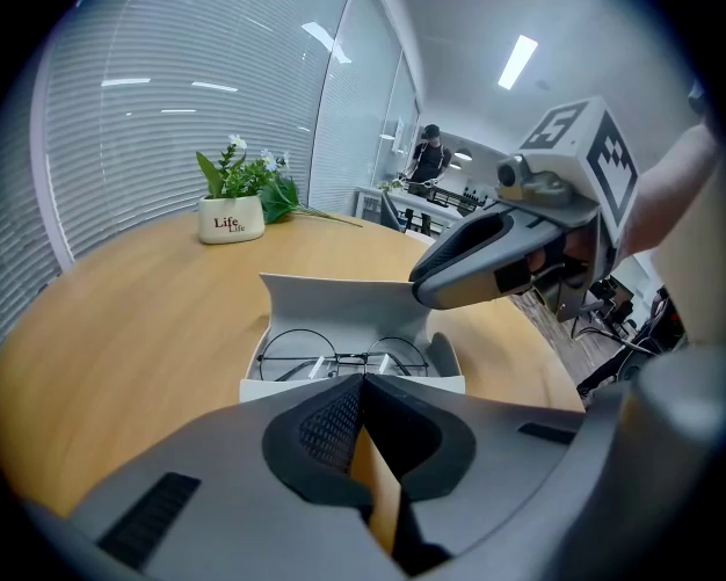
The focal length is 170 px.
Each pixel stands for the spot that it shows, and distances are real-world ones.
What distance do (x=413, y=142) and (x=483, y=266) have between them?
3947mm

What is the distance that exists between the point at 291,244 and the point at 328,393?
0.287m

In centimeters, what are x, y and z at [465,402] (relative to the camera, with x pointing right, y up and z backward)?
(4.5, -4.9, -6.3)

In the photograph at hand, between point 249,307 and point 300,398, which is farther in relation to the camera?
point 249,307

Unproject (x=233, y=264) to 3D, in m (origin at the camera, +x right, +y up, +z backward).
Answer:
(-0.187, 0.037, -0.218)

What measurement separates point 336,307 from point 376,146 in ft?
6.907

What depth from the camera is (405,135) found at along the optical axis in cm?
221.5

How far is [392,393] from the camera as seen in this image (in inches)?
3.21

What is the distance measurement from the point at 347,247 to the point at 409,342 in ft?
0.769

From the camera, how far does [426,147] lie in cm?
195.9

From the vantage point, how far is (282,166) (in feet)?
0.839

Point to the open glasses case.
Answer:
[338,306]

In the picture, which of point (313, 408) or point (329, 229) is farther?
point (329, 229)

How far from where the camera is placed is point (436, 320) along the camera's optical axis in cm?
21.2

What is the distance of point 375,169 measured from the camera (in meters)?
1.778

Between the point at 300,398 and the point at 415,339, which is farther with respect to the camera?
the point at 415,339

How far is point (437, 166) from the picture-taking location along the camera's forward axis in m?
2.043

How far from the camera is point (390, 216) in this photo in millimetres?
868
